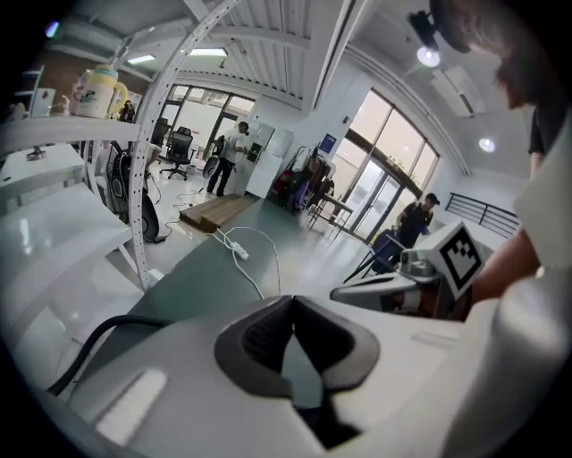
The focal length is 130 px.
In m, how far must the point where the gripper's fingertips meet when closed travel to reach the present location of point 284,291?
0.97

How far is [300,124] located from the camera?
3.00m

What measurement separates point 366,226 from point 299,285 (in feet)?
13.84

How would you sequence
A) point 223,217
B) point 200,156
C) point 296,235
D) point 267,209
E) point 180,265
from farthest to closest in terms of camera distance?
point 200,156 > point 267,209 > point 296,235 > point 223,217 > point 180,265

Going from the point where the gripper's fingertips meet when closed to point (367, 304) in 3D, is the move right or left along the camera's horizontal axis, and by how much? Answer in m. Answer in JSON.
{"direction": "right", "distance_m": 0.082}

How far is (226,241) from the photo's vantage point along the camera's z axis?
3.732 feet

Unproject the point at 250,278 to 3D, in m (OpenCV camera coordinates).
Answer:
(-0.279, 0.373, 0.934)

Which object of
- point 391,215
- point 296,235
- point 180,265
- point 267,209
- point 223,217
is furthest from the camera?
point 391,215

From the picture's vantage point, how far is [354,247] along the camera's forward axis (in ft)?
10.76

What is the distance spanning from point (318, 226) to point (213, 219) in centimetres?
248.4

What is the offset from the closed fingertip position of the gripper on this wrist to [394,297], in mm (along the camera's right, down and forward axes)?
(108, 23, 5)

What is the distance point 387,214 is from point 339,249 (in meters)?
3.10

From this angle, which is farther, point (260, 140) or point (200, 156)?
point (200, 156)

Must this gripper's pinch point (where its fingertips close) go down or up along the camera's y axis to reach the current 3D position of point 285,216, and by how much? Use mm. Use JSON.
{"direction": "up", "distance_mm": 305}

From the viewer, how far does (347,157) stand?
358.2 centimetres

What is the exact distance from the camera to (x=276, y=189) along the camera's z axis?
3.27 metres

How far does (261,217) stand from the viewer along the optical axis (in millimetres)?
2066

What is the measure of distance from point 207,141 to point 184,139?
101.9cm

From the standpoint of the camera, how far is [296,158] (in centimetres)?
302.7

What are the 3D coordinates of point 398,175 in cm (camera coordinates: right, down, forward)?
(371.1, -177.7, 364.2)

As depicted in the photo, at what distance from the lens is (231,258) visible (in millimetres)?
1004

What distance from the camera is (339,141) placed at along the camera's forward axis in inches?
124.61

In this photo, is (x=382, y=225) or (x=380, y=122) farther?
(x=382, y=225)

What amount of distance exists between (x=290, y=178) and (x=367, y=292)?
316.2 cm

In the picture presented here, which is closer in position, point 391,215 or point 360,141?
point 360,141

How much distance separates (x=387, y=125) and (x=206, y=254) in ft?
18.29

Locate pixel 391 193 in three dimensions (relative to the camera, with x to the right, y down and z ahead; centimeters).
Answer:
(358.7, -119.8, 392.5)
